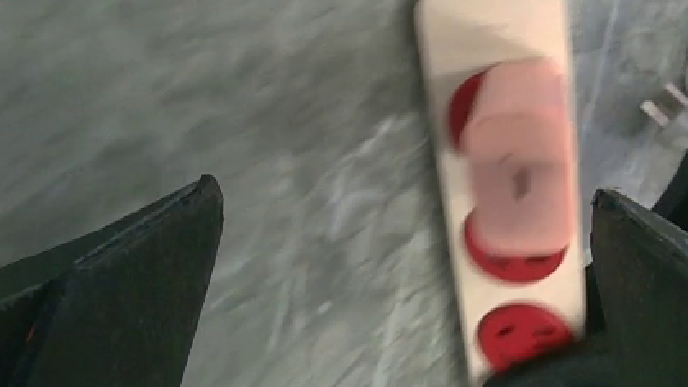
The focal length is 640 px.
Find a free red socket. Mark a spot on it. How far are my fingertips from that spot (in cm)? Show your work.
Where the fingertips would meet: pixel (404, 200), depth ~ 14.9 cm
Free red socket: pixel (518, 332), depth ~ 23.8 cm
Ahead = object depth - fingertip depth = 23.8 - 14.9 = 8.9 cm
Right of the fingertips ~ 3.9 cm
Down from the fingertips ~ 6.0 cm
Straight-line distance = sqrt(ahead**2 + right**2 + down**2) = sqrt(8.9**2 + 3.9**2 + 6.0**2) = 11.4 cm
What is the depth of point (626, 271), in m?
0.121
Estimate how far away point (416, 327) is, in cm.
25.7
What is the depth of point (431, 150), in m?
0.243
